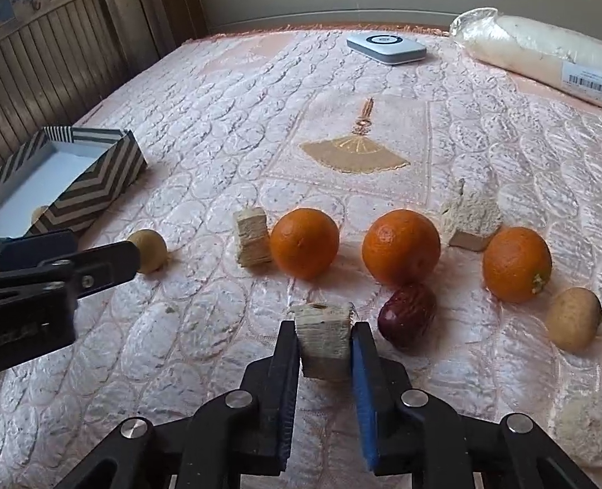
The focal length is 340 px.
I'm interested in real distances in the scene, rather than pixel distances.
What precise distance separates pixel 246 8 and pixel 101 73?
35.2 centimetres

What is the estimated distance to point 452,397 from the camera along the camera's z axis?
11.3cm

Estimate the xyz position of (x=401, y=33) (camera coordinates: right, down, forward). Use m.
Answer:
(0.137, -0.295, 0.399)

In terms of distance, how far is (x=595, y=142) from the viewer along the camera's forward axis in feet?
0.64

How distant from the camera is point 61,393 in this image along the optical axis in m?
0.14

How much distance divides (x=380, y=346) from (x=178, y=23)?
80.7cm

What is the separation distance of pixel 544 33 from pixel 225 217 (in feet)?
1.11

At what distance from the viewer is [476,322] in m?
0.13

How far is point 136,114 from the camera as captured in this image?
0.35m

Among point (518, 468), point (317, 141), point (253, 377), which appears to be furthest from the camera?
point (317, 141)

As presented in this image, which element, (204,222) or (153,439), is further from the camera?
(204,222)

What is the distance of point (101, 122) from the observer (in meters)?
0.37

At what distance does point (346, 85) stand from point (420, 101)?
0.244ft

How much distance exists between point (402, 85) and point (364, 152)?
0.12 m

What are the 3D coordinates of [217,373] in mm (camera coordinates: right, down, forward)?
(-36, 55, 137)

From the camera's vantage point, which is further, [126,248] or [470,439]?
[126,248]

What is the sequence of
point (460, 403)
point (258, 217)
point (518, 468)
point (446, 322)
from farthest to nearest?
point (258, 217) → point (446, 322) → point (460, 403) → point (518, 468)

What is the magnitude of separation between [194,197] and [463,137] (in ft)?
0.63

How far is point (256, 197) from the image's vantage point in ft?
0.68

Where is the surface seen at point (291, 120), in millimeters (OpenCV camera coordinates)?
(-8, -100, 265)

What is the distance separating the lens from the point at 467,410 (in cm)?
10.8

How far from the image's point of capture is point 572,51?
0.21 metres

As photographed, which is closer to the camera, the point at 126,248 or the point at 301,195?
the point at 126,248
